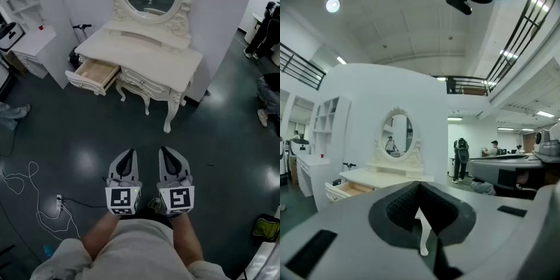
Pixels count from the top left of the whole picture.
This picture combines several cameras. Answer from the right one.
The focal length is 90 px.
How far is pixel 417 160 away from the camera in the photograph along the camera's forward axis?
3.237 feet

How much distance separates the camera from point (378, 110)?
1.161 m

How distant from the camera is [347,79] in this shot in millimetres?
1376

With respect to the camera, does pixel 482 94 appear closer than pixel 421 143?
No

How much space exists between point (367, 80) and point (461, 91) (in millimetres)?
2894

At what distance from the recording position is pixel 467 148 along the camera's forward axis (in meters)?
2.562

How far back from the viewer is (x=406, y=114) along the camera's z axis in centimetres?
105.2

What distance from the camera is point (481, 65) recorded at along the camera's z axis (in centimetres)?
275.7

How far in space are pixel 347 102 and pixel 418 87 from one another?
49.57 inches

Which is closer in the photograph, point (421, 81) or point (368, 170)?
point (368, 170)

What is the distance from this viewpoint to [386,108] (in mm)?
1143

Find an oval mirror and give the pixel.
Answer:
(398, 134)

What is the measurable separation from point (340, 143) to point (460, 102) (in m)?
3.299

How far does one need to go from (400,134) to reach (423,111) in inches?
16.14

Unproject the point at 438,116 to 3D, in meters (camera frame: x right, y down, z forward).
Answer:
(0.224, -0.280, 1.035)

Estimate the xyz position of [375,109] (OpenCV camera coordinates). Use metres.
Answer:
(-0.661, -0.455, 1.174)

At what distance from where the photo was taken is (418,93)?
1094 mm

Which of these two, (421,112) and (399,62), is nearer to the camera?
(421,112)
